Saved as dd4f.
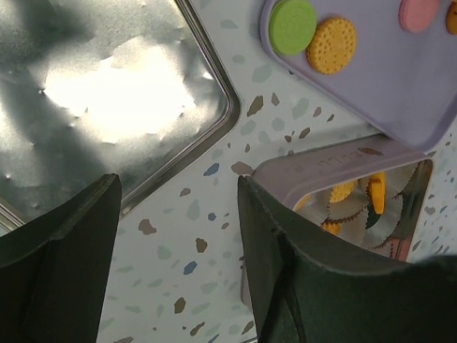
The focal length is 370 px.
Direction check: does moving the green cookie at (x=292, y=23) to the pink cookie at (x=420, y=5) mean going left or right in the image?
Right
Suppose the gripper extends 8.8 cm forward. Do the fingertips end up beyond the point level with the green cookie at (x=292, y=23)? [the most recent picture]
No
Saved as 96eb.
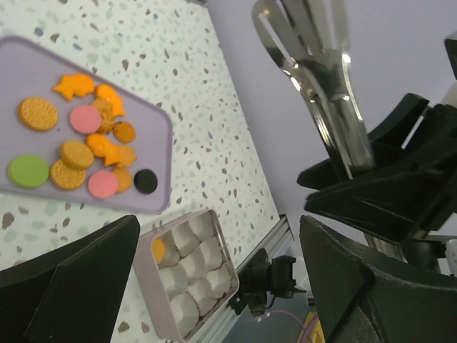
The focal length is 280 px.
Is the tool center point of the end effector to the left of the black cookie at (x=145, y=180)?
No
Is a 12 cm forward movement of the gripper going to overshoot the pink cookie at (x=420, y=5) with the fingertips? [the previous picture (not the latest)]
No
